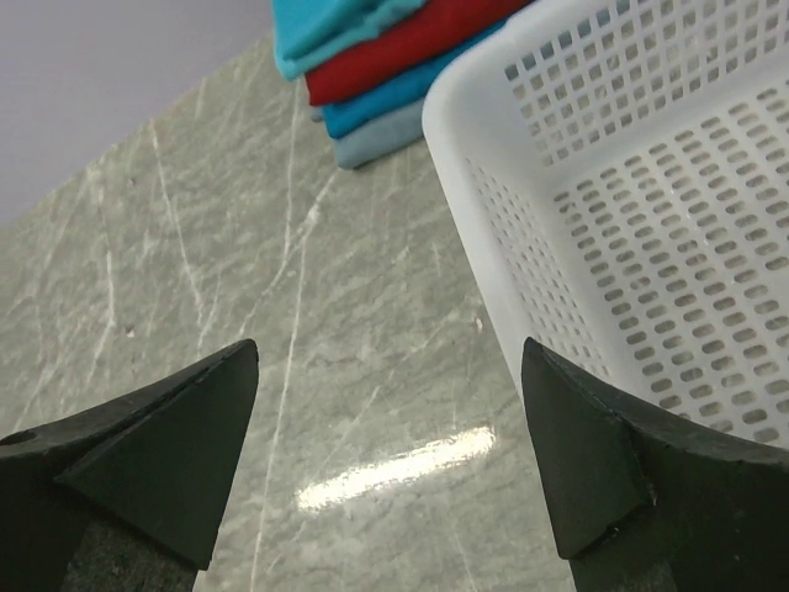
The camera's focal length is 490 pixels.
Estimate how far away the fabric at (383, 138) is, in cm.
39.2
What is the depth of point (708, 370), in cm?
25.0
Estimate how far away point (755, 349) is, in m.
0.244
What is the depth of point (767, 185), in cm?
26.6
